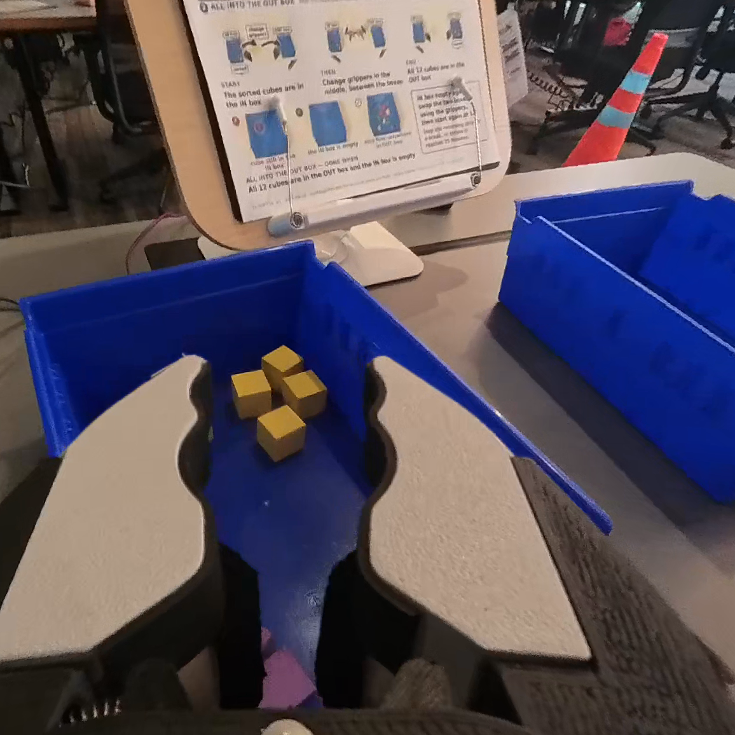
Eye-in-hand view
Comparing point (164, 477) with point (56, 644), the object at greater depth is point (164, 477).
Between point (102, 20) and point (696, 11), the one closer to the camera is point (102, 20).
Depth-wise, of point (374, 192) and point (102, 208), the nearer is point (374, 192).
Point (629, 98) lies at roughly 7 ft from the camera.
